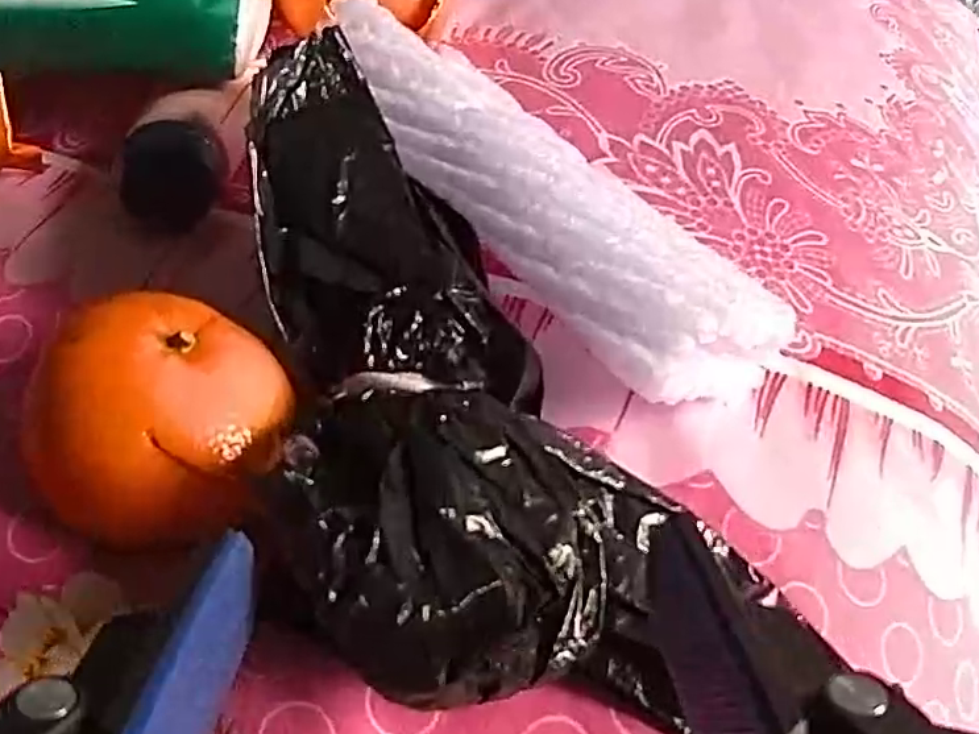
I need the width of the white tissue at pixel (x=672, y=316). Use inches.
About 1.2 in across.
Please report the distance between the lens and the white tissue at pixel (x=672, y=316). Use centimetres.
I'd say 16.4 cm.
